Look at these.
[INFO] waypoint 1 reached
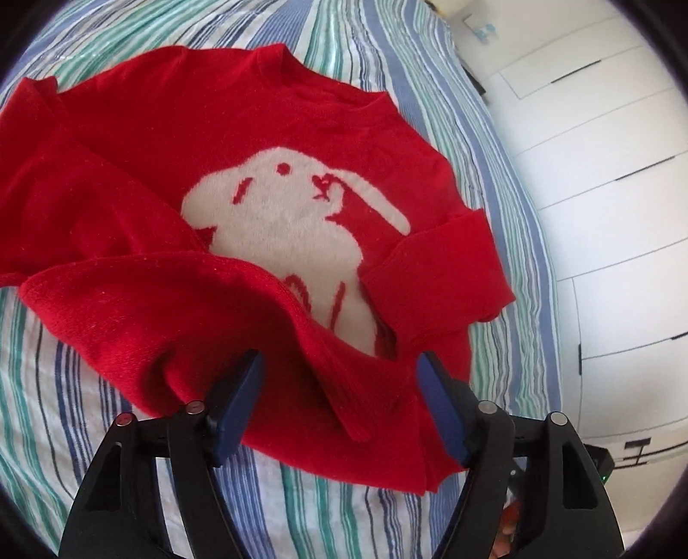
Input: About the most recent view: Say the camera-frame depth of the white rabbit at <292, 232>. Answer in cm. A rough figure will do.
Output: 17 centimeters
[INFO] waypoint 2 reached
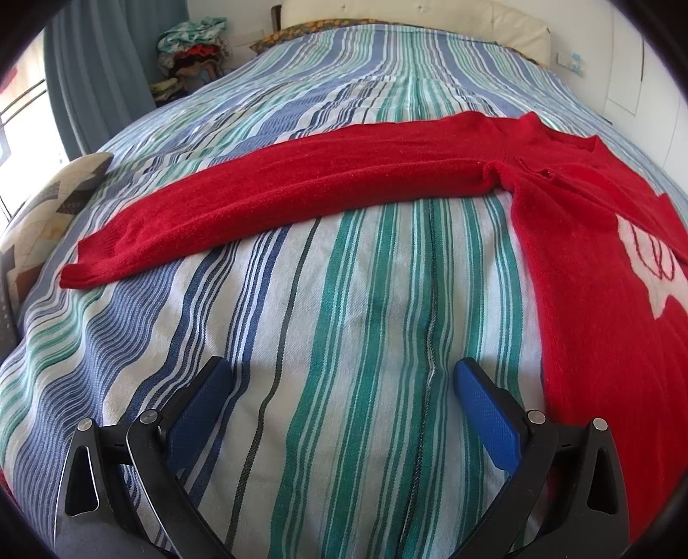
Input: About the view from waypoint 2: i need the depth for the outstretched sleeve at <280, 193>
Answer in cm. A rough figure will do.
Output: 14 centimeters
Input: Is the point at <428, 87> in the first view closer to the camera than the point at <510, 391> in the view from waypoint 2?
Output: no
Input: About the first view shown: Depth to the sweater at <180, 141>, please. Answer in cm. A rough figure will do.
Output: 14 centimeters
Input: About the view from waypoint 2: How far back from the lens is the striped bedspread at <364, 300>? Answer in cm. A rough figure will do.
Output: 11 centimeters
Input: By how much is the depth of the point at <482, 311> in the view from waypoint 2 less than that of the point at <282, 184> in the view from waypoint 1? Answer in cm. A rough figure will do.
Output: 8 centimeters
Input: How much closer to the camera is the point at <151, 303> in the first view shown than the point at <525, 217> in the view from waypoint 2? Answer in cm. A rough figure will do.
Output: 3 centimeters
